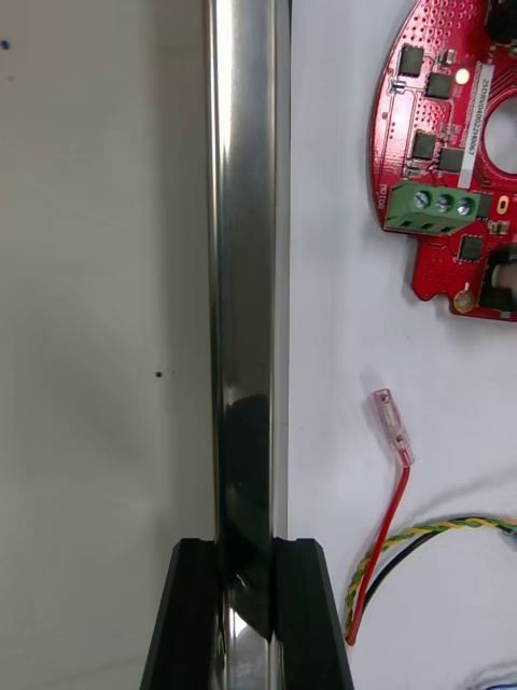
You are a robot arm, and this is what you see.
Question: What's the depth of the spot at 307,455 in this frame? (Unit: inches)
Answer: About 5.0 in

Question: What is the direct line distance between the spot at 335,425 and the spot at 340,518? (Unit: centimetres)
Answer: About 3.2 cm

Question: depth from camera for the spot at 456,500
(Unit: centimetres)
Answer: About 14.4 cm

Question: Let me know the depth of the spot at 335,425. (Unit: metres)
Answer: About 0.128 m

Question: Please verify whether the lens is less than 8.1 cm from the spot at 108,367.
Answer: No

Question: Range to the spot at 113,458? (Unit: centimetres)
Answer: About 11.8 cm

